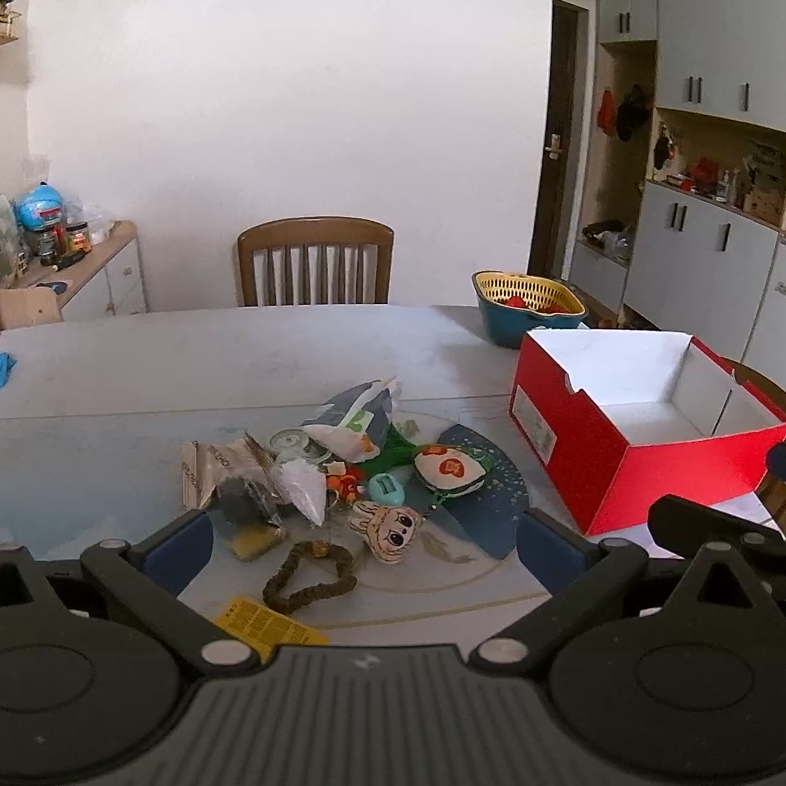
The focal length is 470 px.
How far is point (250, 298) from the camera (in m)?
1.352
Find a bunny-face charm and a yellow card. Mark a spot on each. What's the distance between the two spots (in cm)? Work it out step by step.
Bunny-face charm: at (389, 528), depth ~ 36.8 cm
Yellow card: at (245, 619), depth ~ 28.9 cm
Gap in the image plane ~ 11.0 cm
Depth gap = 36.8 - 28.9 = 7.9 cm
Straight-line distance = sqrt(gap in the image plane**2 + depth gap**2) = sqrt(11.0**2 + 7.9**2) = 13.5 cm
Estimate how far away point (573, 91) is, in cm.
253.3
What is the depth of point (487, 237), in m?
1.481
